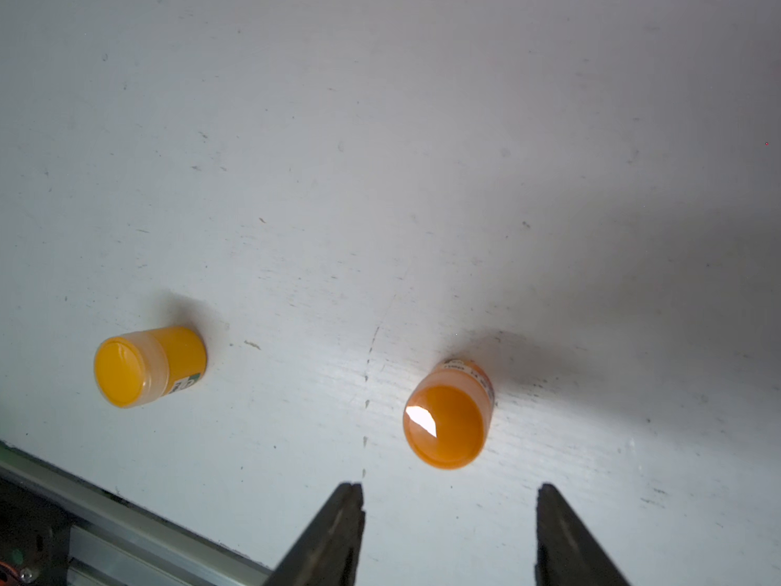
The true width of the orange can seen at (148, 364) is 3.2 centimetres.
